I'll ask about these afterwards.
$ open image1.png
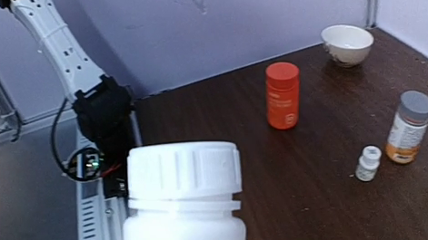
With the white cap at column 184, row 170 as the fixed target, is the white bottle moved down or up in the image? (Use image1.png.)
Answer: up
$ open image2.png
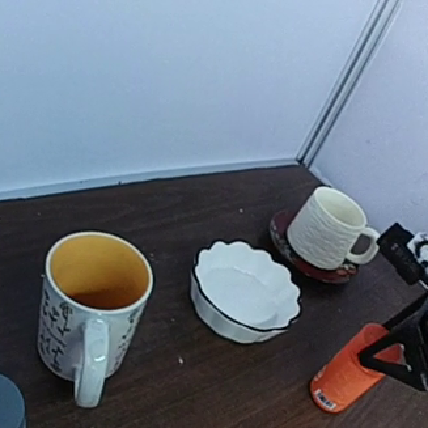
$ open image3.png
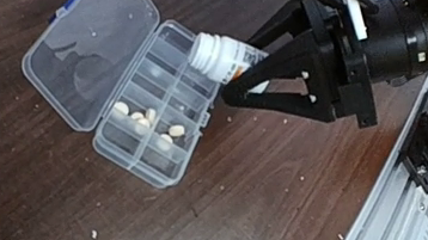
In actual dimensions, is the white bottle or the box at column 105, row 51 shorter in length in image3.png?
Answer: white bottle
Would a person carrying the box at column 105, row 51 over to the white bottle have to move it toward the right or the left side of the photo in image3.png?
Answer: right
